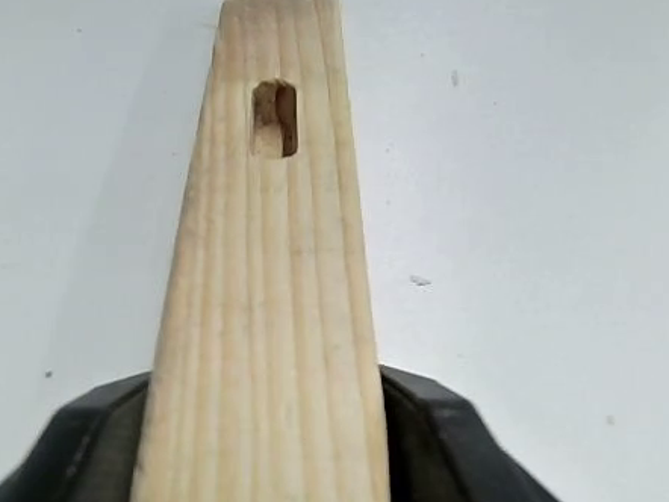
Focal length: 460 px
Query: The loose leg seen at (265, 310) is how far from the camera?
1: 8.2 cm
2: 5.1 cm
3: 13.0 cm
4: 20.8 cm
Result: 1: 8.2 cm
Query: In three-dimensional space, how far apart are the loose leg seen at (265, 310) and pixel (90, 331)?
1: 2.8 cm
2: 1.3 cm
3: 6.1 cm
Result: 3: 6.1 cm
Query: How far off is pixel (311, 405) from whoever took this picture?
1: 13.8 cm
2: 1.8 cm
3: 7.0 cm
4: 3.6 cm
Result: 3: 7.0 cm
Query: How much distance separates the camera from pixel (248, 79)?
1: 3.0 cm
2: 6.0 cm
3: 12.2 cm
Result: 3: 12.2 cm
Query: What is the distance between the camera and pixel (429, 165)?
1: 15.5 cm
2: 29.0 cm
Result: 1: 15.5 cm
